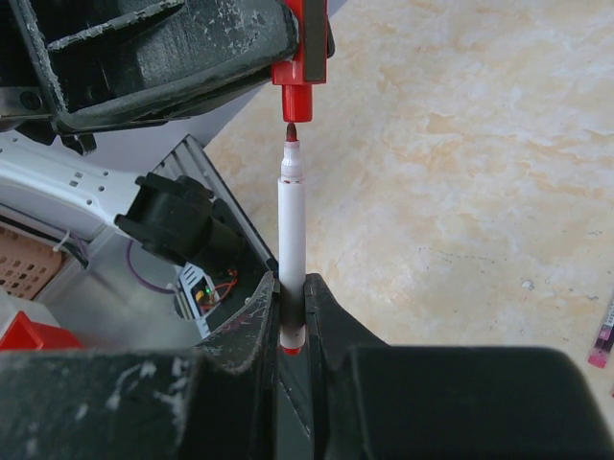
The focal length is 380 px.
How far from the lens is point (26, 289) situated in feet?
2.310

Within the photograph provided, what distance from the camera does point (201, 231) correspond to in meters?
0.409

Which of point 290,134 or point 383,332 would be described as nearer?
point 290,134

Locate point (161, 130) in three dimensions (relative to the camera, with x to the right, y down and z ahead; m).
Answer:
(-0.261, -0.184, 0.672)

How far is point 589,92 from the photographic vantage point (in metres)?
0.343

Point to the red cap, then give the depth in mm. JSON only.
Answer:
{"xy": [299, 81], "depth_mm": 101}

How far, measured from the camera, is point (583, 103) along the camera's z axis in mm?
342

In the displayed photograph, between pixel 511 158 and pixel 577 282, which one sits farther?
pixel 511 158

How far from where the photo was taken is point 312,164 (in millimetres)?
494

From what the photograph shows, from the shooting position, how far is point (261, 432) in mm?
70

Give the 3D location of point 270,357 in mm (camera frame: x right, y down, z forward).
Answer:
(-9, 30, 89)

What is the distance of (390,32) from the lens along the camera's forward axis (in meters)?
0.525

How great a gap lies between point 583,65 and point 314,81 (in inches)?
15.18

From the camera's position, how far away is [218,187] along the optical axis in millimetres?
579

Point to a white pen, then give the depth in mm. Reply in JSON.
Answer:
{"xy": [291, 225], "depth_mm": 121}

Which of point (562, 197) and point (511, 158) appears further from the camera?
point (511, 158)

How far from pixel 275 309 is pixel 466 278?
26.2 centimetres

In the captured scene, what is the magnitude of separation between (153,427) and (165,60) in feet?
0.361

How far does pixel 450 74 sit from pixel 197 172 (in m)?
0.409
